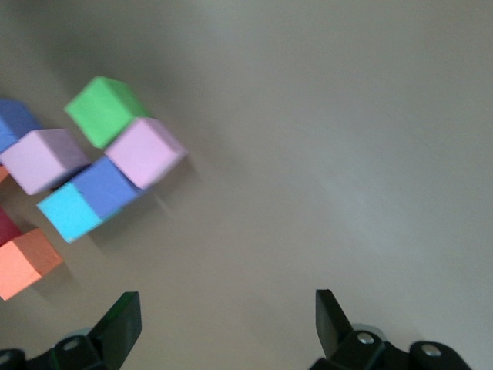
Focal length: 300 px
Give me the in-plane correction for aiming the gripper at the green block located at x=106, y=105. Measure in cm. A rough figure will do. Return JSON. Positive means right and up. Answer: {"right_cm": -15, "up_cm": 13}
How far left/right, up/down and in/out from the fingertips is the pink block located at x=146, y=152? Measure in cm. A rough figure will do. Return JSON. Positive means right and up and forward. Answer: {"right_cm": -11, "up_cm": 8, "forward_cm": 19}
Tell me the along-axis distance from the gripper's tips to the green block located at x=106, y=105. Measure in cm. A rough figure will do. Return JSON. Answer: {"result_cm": 20}
